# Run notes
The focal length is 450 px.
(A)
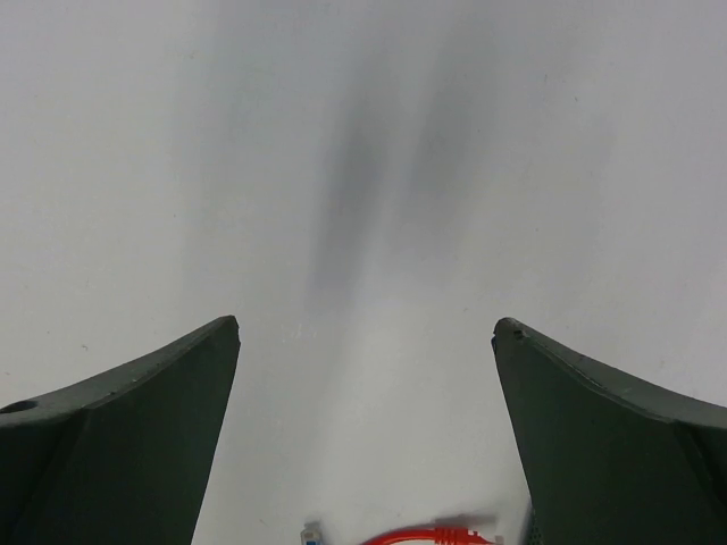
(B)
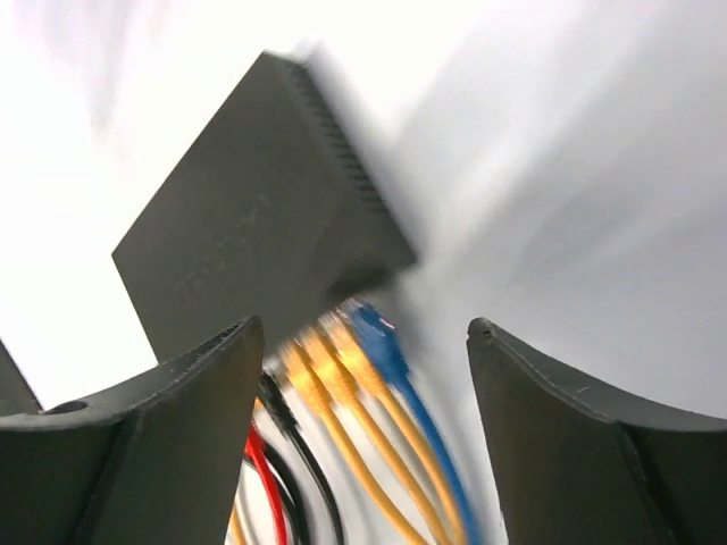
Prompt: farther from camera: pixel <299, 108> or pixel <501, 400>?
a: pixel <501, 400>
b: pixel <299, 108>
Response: b: pixel <299, 108>

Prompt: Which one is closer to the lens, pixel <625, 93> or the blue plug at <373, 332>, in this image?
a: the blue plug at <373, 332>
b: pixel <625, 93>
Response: b: pixel <625, 93>

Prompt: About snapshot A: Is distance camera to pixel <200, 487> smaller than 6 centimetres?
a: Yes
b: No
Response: b: No

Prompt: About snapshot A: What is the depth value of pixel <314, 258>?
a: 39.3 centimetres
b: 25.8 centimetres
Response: b: 25.8 centimetres

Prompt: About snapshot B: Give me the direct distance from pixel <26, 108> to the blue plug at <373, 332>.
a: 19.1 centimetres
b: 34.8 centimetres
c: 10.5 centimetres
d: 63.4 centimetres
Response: b: 34.8 centimetres

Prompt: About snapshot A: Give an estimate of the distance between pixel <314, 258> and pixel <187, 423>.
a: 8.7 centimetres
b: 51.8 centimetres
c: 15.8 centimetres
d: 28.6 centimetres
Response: c: 15.8 centimetres

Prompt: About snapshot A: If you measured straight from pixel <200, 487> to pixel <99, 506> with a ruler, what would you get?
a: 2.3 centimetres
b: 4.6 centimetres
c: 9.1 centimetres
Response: b: 4.6 centimetres

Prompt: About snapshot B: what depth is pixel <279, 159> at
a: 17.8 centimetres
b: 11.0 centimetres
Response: a: 17.8 centimetres

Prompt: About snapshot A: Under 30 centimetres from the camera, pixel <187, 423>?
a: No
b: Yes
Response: b: Yes

